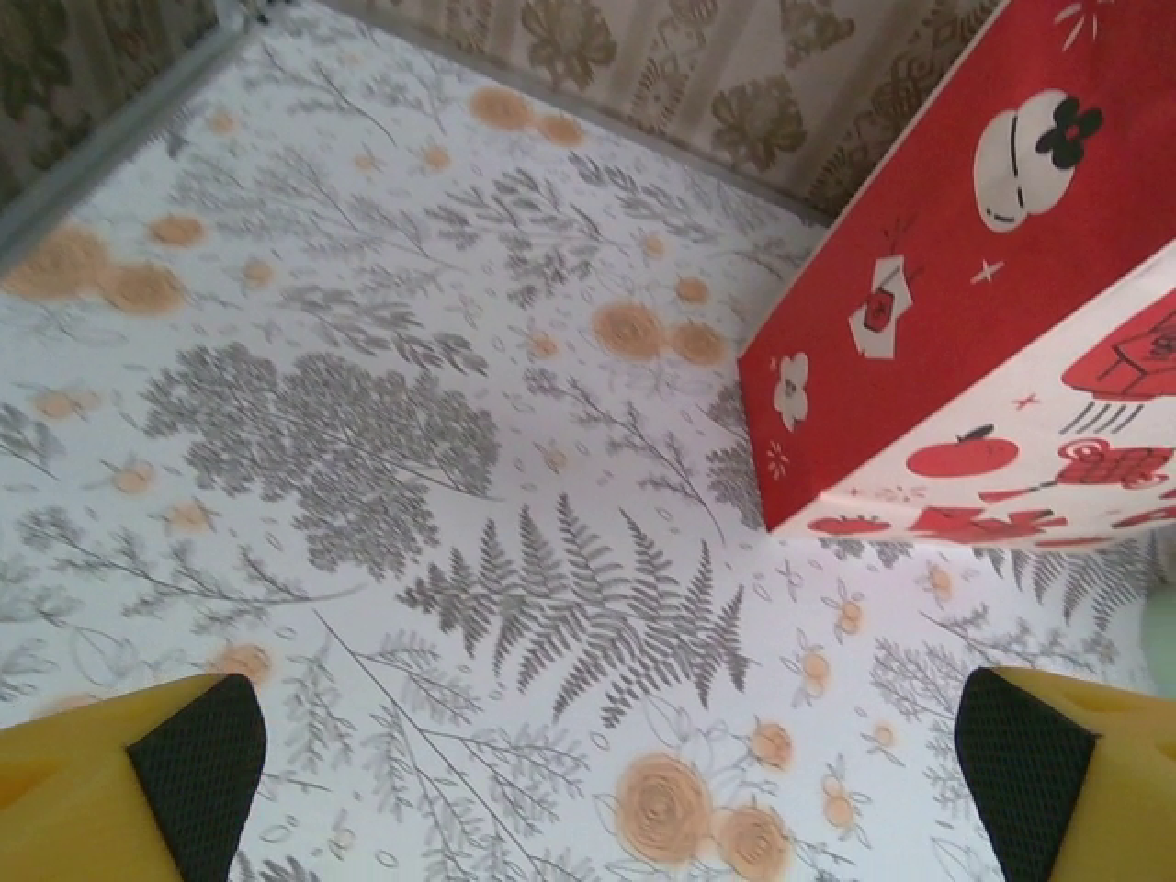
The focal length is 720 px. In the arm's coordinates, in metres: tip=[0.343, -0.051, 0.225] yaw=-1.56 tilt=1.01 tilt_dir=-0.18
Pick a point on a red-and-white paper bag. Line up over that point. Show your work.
Red-and-white paper bag: pixel (993, 276)
Where the gripper would land: (442, 808)
Error right in the picture ≈ 0.139 m
Error up in the picture ≈ 0.141 m
Picture right, in the arm's axes = (cos(yaw), sin(yaw)) = (cos(-1.56), sin(-1.56)) = (0.011, -1.000)
Picture up, in the arm's axes = (-sin(yaw), cos(yaw)) = (1.000, 0.011)
Move = error right × picture right + error up × picture up = 0.139 × (0.011, -1.000) + 0.141 × (1.000, 0.011) = (0.143, -0.137) m
Goal = tip + move = (0.343, -0.051) + (0.143, -0.137) = (0.486, -0.188) m
Distance to move = √(0.143² + (-0.137)²) = 0.198 m
Already lined up (within 0.02 m)? 0.198 ≥ 0.02, so no
